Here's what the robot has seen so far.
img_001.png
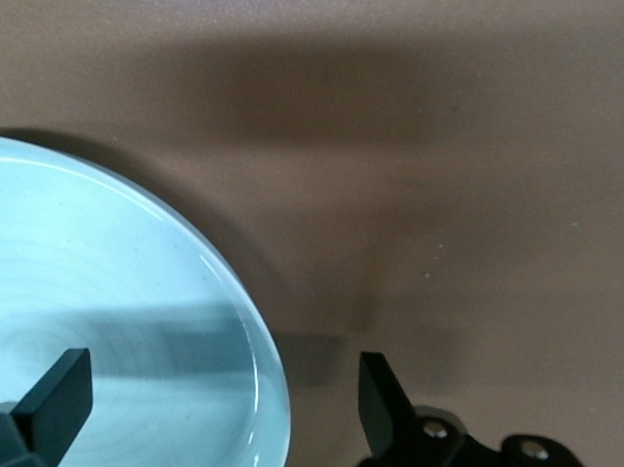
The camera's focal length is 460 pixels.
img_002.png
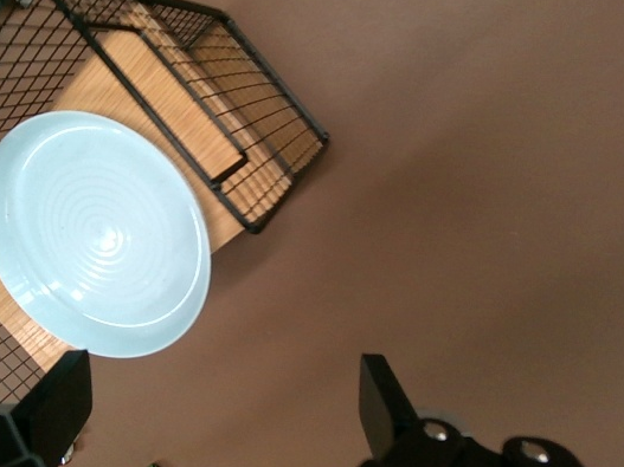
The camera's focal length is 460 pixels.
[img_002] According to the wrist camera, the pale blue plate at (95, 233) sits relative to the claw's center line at 16 mm up.
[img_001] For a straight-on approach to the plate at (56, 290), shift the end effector 58 mm to the left and 29 mm up.
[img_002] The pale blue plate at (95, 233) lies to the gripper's left.
